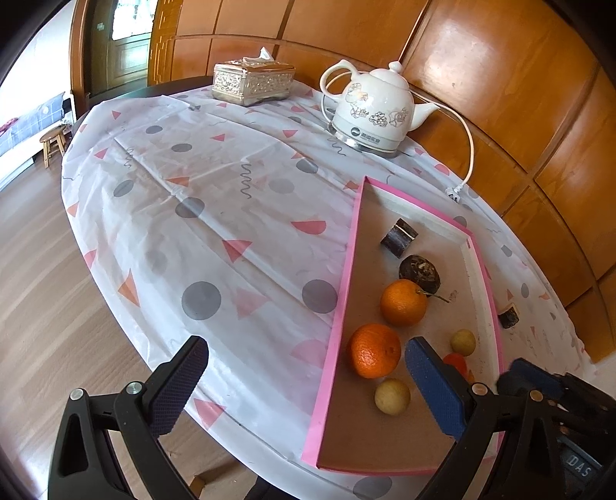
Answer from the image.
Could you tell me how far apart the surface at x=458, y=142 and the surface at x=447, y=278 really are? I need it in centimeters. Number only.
37.6

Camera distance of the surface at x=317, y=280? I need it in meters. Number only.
0.205

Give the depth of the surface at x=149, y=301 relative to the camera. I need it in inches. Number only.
6.5

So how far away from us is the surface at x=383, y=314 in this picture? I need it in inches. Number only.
7.6

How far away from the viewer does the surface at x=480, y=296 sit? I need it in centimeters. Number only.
23.9

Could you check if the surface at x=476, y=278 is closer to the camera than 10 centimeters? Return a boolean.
False

